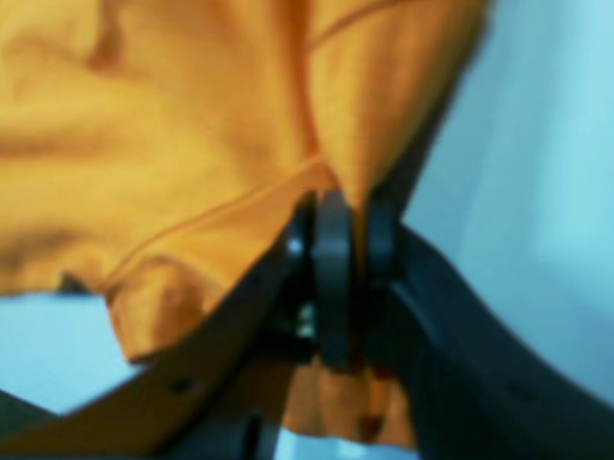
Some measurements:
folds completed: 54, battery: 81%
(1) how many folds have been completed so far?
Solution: 54 folds have been completed so far.
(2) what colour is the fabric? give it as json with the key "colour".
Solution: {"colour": "orange"}
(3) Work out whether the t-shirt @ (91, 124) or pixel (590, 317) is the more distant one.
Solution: t-shirt @ (91, 124)
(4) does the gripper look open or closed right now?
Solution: it looks closed, with its dark fingers together at the fabric.
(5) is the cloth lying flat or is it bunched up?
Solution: it's bunched up, with folds and creases in it.
